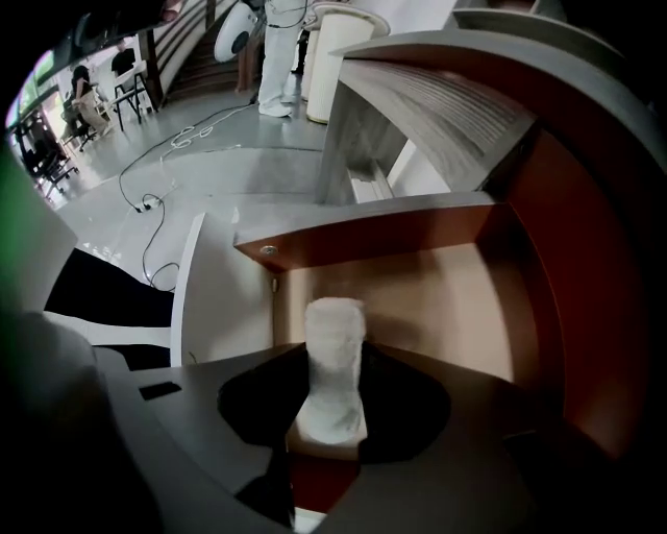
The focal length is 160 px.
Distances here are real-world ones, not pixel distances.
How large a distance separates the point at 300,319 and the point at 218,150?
887 mm

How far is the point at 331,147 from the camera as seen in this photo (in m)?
0.595

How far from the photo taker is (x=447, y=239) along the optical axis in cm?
10.8

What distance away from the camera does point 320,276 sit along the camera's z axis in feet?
0.444

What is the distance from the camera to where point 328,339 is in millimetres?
90

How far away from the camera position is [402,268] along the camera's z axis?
122 millimetres

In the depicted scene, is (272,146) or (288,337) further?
(272,146)

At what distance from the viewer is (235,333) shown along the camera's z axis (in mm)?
90

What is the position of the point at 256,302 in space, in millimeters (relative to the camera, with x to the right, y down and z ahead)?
(-65, 30, 118)

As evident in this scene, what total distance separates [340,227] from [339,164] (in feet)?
2.461

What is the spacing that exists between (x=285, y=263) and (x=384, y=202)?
0.090 metres

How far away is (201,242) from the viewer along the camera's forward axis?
0.075 metres

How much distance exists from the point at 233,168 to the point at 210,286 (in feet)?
2.875

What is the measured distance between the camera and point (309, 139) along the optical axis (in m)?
0.722

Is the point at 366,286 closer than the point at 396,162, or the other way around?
the point at 366,286

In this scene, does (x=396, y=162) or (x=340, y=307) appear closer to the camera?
(x=340, y=307)

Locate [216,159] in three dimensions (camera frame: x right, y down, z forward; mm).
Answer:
(-583, -517, 564)
